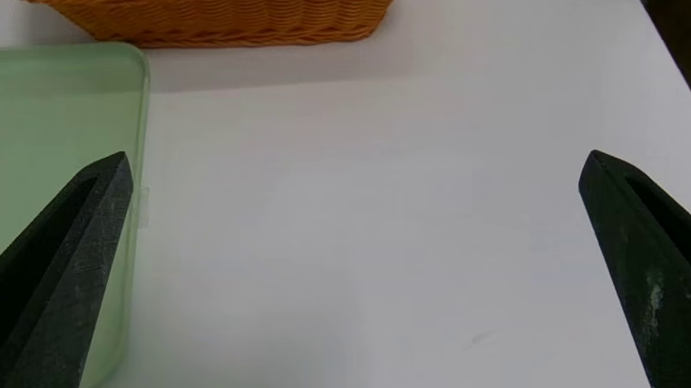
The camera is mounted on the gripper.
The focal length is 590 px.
How far into the scene is point (160, 24), counting from the camera (cm)? Format: JSON
=> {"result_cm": 42.3}
Can you measure point (422, 54) to point (160, 24) (cm)? Format: JSON
=> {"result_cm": 20.1}
Point (451, 383) and point (272, 376): distance (cm)? Format: JSON
=> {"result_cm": 9.9}
Give the depth of point (423, 196) relative to the camera. I need it in cm. Format: JSON
=> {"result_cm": 39.4}
